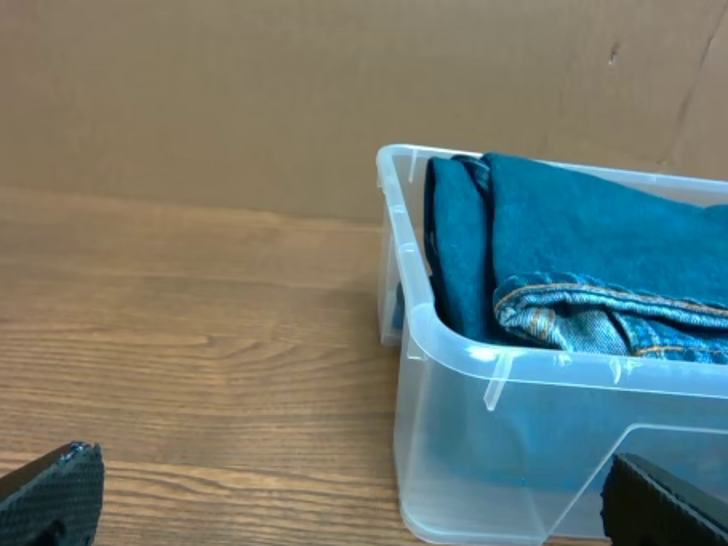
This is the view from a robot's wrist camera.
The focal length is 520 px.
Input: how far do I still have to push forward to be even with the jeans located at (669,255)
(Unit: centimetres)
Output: 19.6
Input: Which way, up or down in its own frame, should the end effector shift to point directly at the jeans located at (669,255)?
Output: down
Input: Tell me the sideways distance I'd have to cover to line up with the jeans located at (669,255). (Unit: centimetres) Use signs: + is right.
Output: +17.6
